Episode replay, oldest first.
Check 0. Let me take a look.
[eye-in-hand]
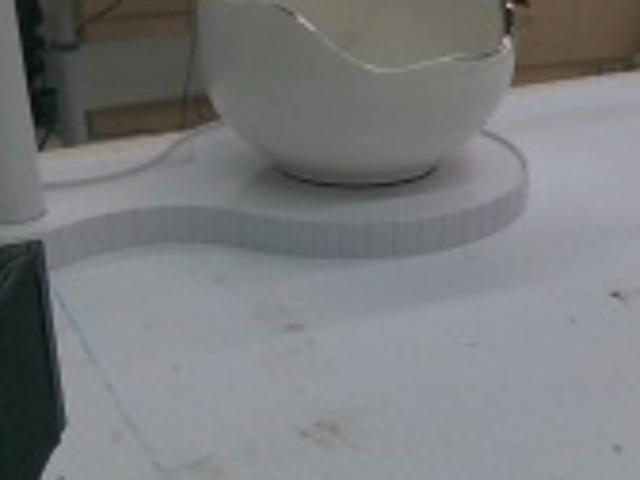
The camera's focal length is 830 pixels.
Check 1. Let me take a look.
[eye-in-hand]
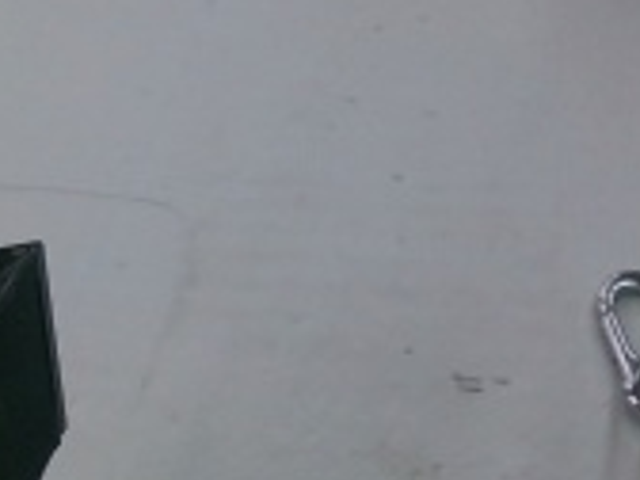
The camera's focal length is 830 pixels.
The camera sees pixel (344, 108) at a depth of 12.8 in.
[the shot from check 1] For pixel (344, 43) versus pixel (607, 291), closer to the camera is pixel (607, 291).
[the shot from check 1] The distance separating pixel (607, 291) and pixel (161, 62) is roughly 8.5 in.
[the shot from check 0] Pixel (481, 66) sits 12.5 in from the camera.
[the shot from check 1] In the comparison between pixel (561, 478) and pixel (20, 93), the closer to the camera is pixel (561, 478).
